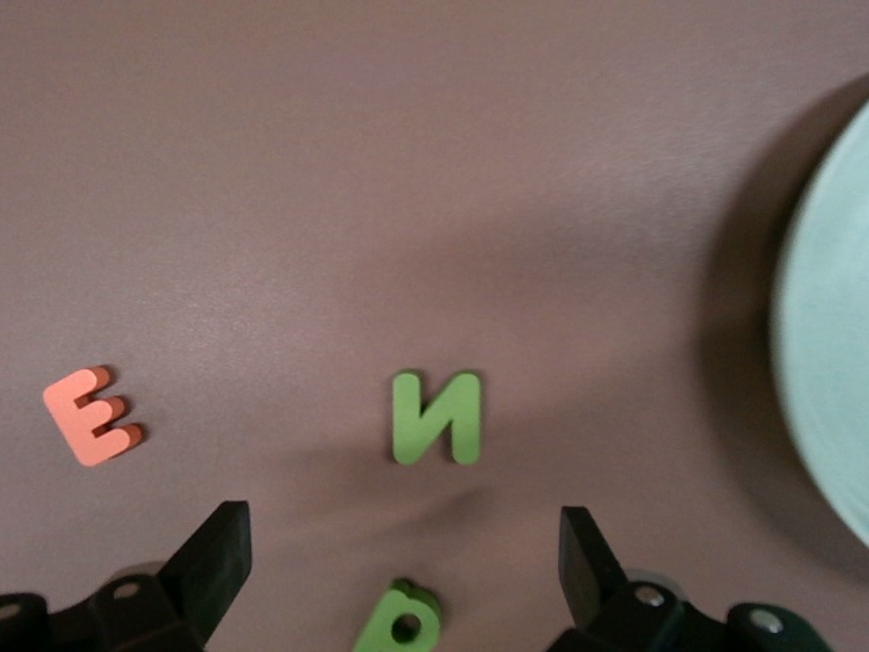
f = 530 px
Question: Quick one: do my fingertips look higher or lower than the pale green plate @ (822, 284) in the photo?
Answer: In the photo, the fingertips appear lower than the pale green plate @ (822, 284).

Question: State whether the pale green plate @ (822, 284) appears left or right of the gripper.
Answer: Right, no doubt.

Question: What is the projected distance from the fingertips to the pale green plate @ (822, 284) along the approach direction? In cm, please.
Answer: 2.3 cm along the approach axis.

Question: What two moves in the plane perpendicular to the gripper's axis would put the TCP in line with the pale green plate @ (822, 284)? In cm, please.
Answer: Move the gripper 14.3 cm right and 7.7 cm up.

